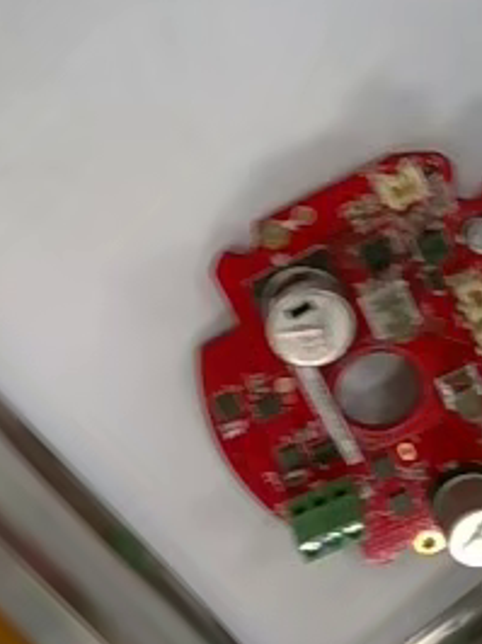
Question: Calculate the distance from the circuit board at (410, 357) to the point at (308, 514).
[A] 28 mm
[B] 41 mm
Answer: B

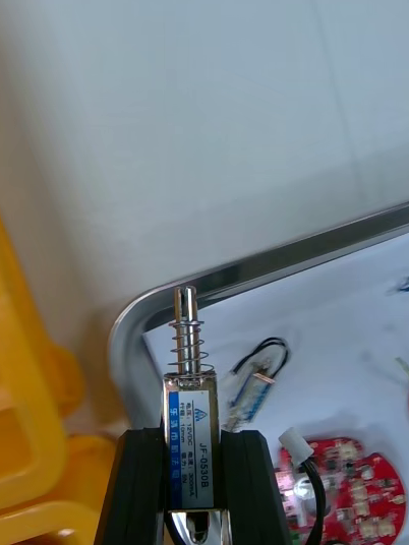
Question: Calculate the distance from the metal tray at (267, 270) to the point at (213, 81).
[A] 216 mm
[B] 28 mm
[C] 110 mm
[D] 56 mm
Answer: C

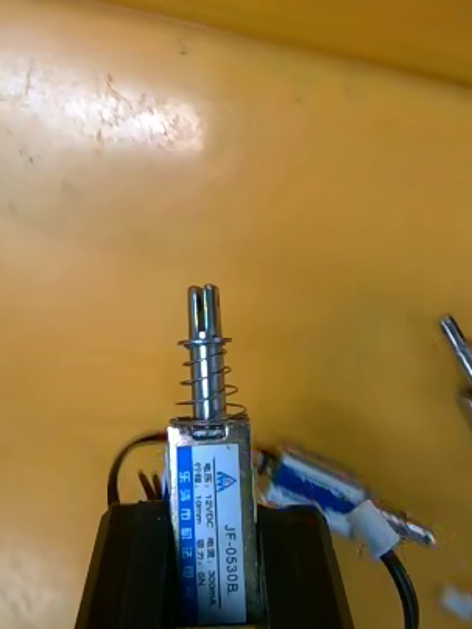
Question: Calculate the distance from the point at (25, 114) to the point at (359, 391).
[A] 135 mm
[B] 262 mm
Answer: A

